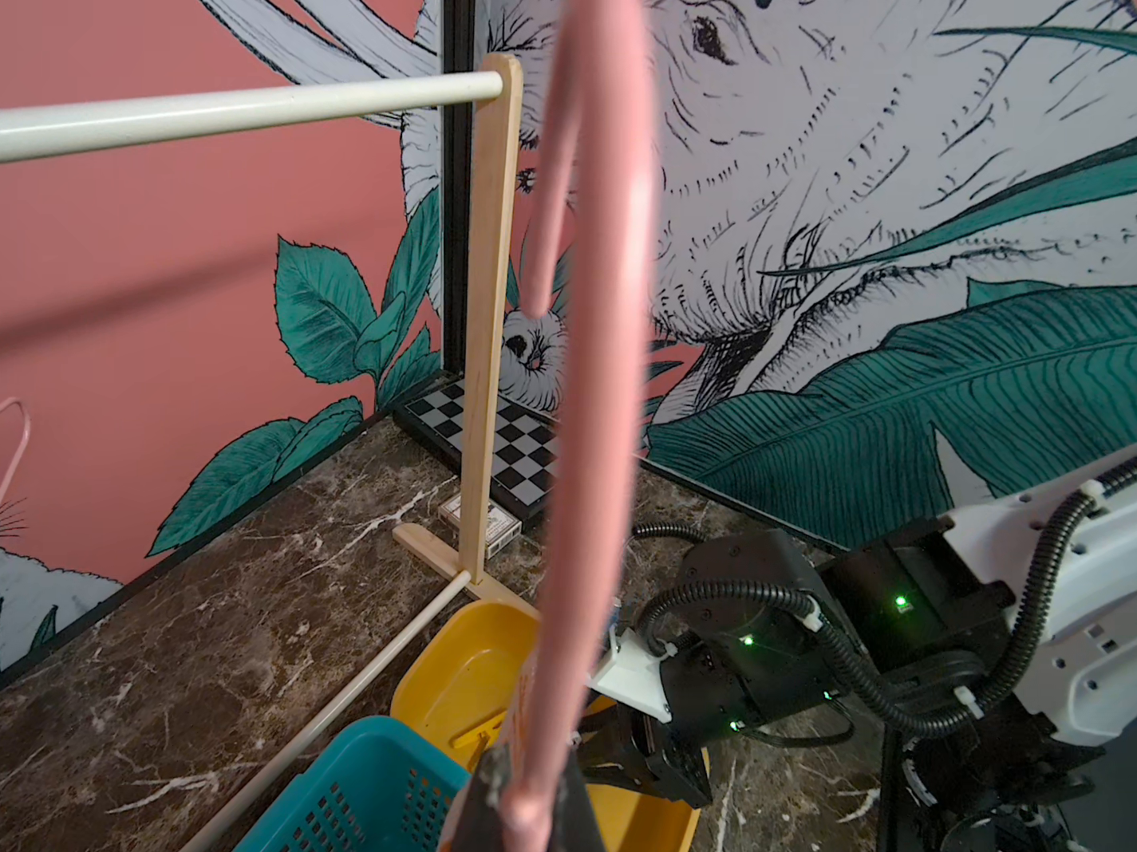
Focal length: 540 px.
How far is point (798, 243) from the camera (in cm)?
61.4
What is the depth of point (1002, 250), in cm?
51.8
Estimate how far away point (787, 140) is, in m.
0.575
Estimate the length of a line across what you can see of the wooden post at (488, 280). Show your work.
Real size ≈ 43.4 cm
Edge pixels: (471, 576), (501, 55)
Size in the image = √((501 - 471)² + (576 - 55)²) = 522 px
